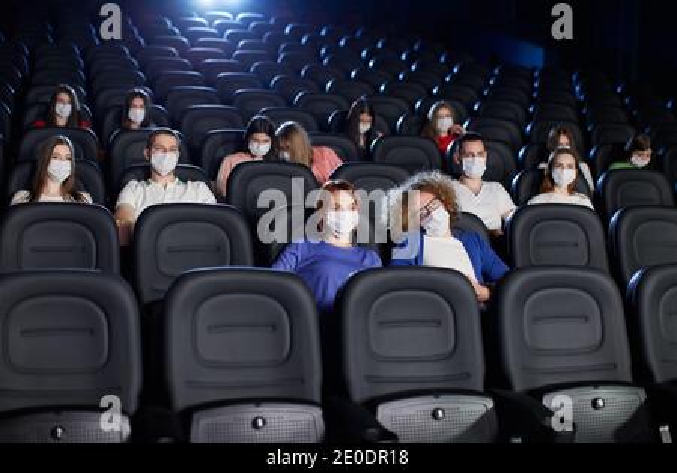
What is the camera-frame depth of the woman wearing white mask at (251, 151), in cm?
460.9
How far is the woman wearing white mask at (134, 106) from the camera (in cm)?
523.4
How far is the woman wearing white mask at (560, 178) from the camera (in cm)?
435.5
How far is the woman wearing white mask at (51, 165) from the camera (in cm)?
372.1
